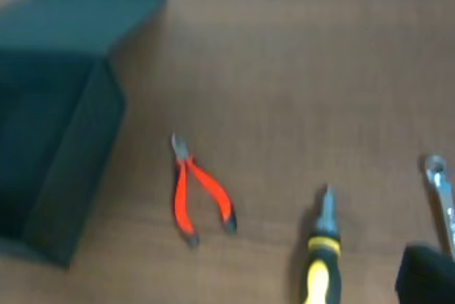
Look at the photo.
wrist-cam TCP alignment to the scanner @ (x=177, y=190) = no scanner in this image
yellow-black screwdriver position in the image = (x=321, y=266)
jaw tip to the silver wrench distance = 0.337m
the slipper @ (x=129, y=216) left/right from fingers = no slipper in view
